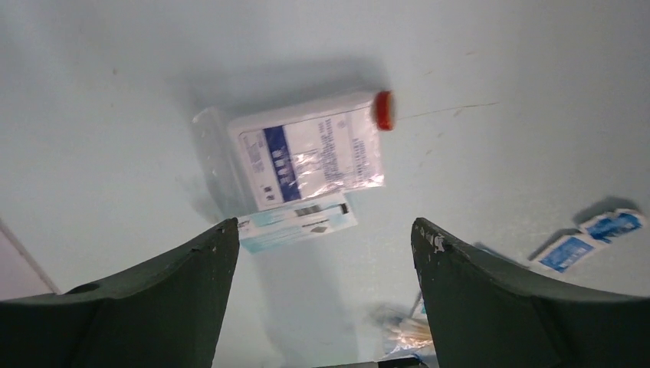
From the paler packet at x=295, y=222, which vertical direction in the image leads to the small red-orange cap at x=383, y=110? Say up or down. up
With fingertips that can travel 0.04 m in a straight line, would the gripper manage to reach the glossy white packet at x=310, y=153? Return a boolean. false
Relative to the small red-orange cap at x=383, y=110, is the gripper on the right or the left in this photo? left
